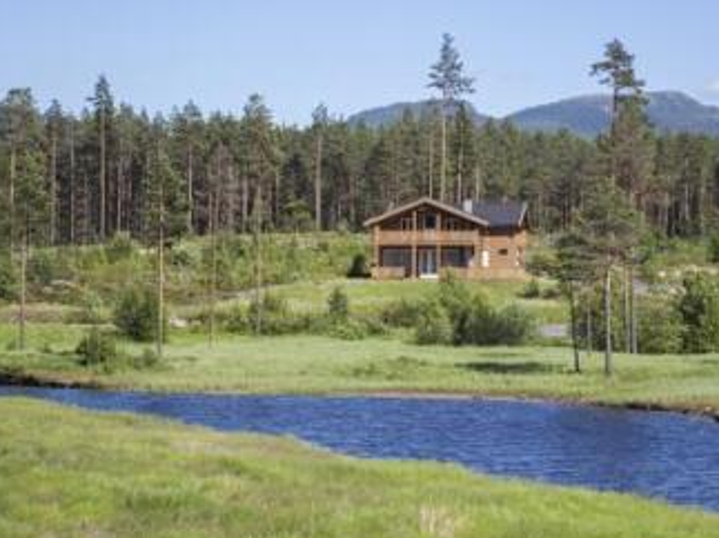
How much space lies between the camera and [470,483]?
31.2 m

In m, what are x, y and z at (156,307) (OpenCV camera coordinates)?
(-11.53, 2.23, 78.01)

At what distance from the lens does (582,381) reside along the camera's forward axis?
6164 centimetres

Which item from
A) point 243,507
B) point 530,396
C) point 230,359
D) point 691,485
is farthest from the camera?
point 230,359

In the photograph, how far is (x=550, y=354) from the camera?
74018 millimetres

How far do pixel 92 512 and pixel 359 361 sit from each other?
44.2 m

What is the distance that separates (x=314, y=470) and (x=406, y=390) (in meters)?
28.8

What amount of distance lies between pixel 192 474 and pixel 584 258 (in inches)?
1471

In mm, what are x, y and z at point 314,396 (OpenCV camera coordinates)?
(-1959, 5686, 60117)

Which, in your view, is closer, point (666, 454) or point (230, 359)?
point (666, 454)

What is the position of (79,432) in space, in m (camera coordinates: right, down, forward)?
(-8.01, 4.69, 39.30)

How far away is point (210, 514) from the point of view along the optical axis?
84.9ft

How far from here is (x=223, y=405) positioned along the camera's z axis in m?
56.6

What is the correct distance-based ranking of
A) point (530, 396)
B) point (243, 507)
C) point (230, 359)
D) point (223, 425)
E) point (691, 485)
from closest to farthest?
point (243, 507), point (691, 485), point (223, 425), point (530, 396), point (230, 359)

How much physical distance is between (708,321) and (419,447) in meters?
37.2

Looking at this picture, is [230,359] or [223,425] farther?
[230,359]

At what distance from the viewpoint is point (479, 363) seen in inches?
2724

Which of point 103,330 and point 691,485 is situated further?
point 103,330

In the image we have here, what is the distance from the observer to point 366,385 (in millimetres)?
62211

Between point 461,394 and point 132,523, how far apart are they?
35.9 metres

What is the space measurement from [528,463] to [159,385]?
83.0ft

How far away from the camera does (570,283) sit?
6922 cm

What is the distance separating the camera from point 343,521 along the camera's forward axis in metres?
24.8
